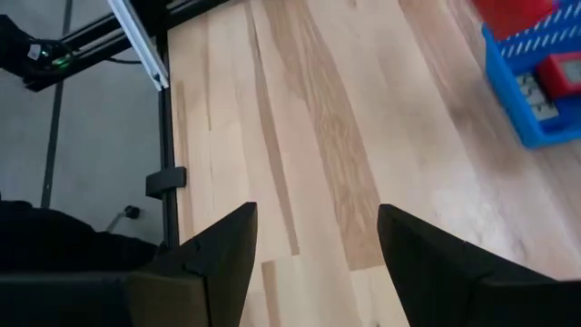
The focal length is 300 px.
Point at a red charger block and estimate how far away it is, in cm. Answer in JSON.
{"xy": [559, 67], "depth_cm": 24.1}
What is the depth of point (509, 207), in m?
0.248
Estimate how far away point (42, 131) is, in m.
1.899
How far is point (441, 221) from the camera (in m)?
0.261
